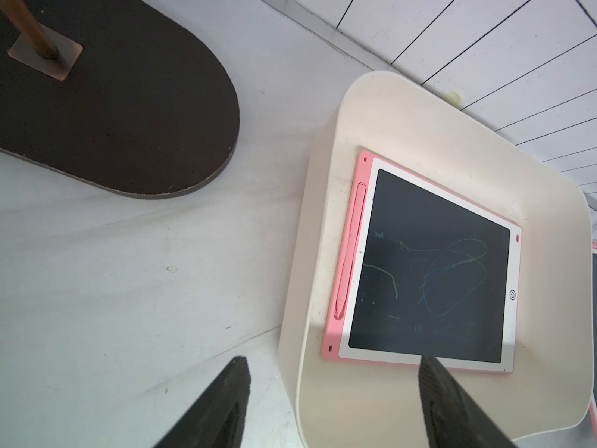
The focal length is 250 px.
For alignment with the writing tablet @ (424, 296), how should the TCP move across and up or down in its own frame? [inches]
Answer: It's 4.0 in to the right and 3.6 in down.
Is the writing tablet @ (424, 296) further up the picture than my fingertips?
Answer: Yes.
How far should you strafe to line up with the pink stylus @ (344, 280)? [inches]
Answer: Probably 0.6 in to the right.
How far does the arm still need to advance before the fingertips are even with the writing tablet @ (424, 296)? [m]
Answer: 0.140 m more.
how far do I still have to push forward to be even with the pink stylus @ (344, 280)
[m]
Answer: 0.120 m in the pointing direction.
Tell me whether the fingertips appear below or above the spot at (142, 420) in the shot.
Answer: In the shot, the fingertips are above the spot at (142, 420).
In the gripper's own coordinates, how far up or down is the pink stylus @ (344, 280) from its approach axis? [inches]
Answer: The TCP, moving up or down in the gripper frame to center on the pink stylus @ (344, 280), needs to go 2.3 in down.
